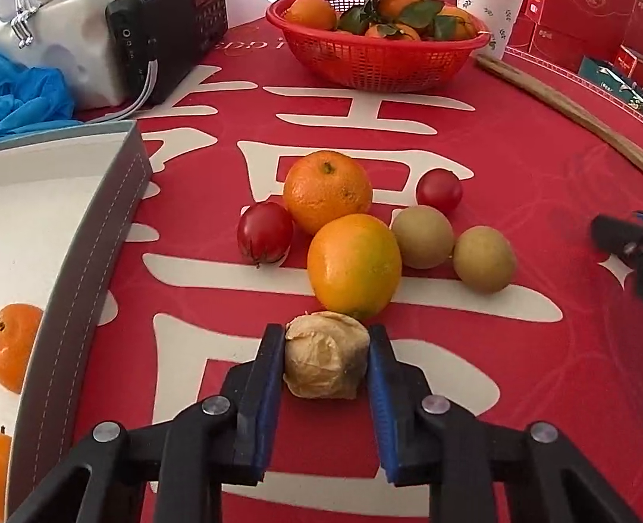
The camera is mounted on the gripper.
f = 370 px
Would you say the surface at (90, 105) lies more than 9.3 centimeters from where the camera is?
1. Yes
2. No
1
